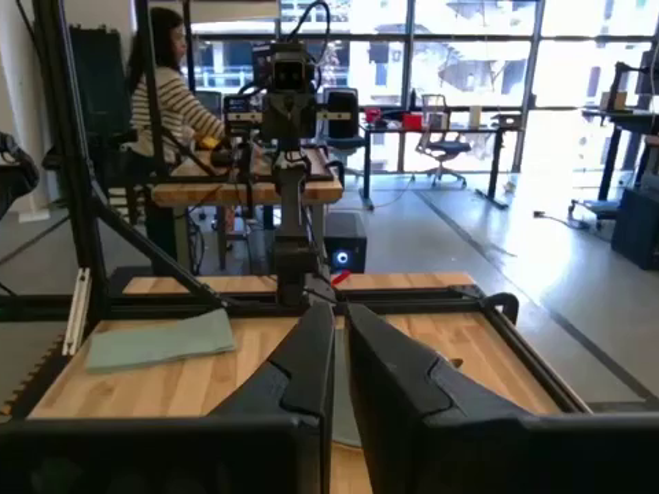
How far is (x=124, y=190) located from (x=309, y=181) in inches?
29.64

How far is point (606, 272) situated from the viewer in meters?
3.07

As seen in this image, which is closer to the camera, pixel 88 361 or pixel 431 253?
pixel 88 361

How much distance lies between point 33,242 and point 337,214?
241.9 centimetres

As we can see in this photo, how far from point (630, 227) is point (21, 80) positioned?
466.8 centimetres

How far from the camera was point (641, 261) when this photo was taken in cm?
312.1

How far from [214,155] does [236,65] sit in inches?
100.69

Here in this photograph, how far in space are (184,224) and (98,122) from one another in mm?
583

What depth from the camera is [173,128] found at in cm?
180.0

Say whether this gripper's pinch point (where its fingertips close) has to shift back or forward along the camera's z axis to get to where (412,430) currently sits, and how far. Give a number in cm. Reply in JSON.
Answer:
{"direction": "back", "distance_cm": 4.3}

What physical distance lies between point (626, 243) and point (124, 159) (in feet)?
10.92

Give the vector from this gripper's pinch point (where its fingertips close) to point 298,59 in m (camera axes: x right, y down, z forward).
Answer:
(-0.046, -0.268, 0.479)

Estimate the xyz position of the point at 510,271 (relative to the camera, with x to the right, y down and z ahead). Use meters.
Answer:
(1.210, 0.161, 3.054)

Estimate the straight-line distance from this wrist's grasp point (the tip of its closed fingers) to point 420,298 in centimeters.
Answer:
80.4

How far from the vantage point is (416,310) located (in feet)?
2.83

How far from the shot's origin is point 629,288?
284.7cm

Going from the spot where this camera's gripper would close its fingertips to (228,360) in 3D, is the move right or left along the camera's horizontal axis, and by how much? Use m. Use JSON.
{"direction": "left", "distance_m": 0.166}

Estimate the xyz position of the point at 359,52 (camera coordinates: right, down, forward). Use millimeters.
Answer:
(274, -1836, 4216)

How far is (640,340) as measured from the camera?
2319 mm

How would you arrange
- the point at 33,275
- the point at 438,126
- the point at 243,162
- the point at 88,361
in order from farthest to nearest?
1. the point at 438,126
2. the point at 33,275
3. the point at 243,162
4. the point at 88,361

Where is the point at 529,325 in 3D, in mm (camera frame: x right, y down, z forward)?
(1064, 422, 2428)

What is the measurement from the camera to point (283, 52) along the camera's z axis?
61.0 centimetres

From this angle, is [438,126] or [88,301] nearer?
[88,301]

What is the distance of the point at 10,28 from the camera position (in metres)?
3.18

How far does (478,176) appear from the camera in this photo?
467.5 centimetres

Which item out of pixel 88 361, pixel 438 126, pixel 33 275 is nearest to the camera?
pixel 88 361

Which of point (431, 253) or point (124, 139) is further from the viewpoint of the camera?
point (431, 253)
